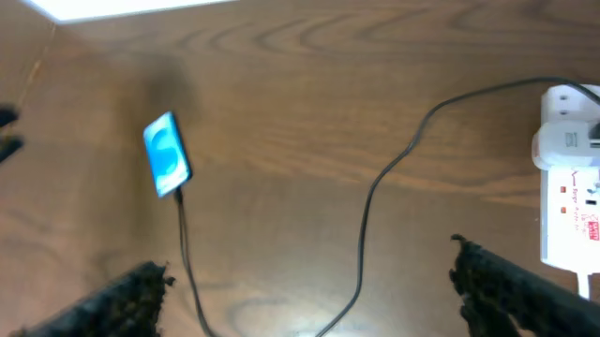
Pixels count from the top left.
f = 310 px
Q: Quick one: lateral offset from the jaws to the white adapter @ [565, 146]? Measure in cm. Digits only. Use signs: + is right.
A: 27.1
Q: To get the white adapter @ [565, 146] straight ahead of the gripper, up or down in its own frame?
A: down
